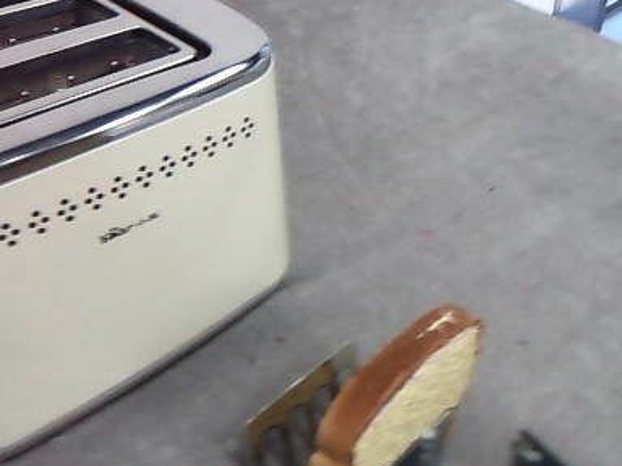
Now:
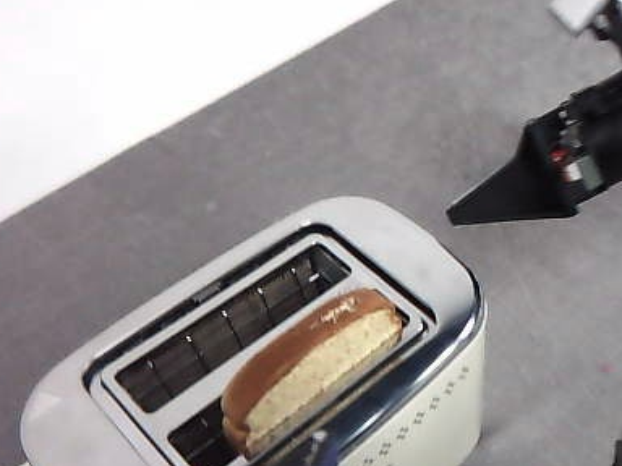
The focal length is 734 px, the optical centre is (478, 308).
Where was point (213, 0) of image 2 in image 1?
out of view
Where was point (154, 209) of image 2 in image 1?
out of view
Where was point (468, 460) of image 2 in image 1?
[272, 298]
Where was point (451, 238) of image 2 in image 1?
hidden
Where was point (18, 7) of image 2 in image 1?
out of view
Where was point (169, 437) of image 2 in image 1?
out of view
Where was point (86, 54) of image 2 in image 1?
out of view
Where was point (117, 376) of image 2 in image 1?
out of view
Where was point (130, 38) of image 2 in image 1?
out of view
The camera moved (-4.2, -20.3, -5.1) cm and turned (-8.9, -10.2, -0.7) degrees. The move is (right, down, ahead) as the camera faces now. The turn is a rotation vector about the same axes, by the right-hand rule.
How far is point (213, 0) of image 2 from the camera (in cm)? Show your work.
Match in image 1: out of view, so can't triangulate
Depth ≈ 75.8 cm
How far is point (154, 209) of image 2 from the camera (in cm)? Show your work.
Match in image 1: out of view, so can't triangulate
Depth ≈ 72.0 cm
